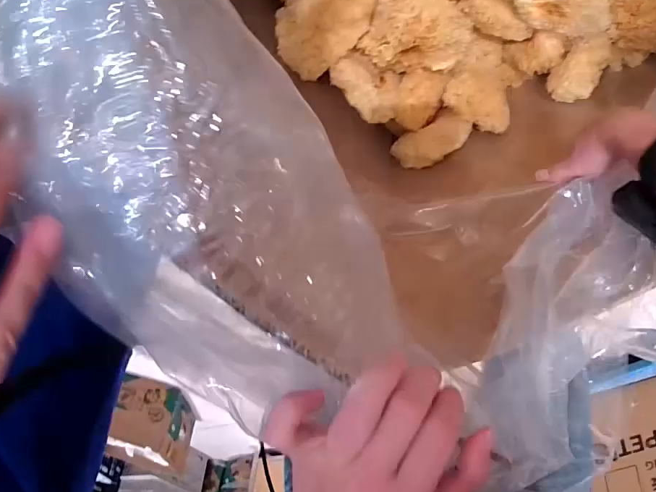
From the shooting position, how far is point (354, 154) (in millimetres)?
699

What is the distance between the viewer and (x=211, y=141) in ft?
0.459

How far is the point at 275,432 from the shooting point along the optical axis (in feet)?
0.614

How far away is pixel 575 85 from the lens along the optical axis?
50.5 cm

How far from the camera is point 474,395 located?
341 mm

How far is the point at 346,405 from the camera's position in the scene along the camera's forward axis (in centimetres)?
18.2

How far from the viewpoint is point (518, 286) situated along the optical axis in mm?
360

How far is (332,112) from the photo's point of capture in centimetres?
69.6
